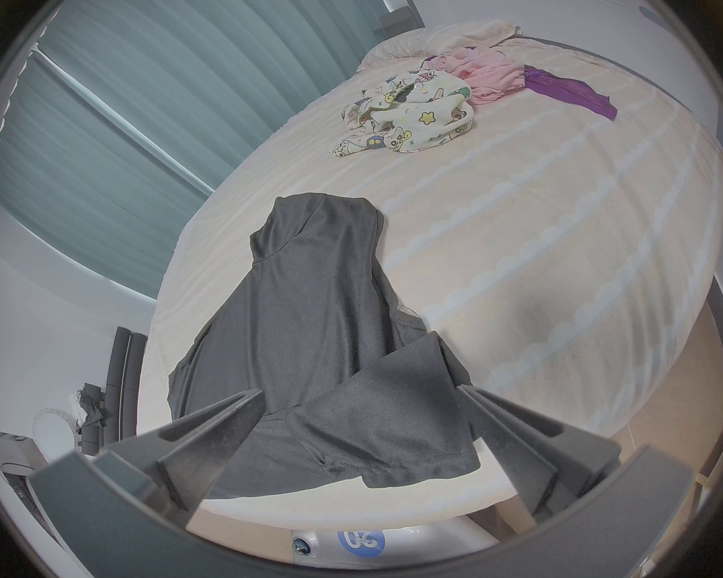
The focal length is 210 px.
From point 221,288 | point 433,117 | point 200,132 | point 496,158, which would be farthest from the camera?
point 200,132

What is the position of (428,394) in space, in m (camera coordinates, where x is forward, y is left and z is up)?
(0.143, -0.051, -0.079)

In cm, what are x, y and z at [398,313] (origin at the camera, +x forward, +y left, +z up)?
(19.0, -3.4, -2.3)

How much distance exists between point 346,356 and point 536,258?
0.661ft

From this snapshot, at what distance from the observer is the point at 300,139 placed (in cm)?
59.3

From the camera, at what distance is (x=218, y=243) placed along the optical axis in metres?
0.538

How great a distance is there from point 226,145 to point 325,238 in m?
1.506

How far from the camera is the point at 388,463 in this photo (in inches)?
5.32

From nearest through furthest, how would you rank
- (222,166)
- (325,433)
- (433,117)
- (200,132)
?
(325,433) < (433,117) < (200,132) < (222,166)

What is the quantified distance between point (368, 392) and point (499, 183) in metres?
0.264

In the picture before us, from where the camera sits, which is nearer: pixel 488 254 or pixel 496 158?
pixel 488 254

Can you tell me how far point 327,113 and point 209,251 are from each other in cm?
63.8

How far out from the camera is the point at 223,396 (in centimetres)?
26.3

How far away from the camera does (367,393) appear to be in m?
0.162

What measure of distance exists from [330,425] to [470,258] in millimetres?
204

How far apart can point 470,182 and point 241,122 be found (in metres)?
1.563

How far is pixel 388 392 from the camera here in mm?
155

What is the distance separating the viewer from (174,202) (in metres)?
1.187

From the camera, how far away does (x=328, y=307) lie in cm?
23.5

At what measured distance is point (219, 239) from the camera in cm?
54.5

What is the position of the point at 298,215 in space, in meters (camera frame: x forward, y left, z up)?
(0.337, 0.108, 0.127)

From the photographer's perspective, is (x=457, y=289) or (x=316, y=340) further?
(x=316, y=340)

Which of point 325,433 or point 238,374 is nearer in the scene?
point 325,433
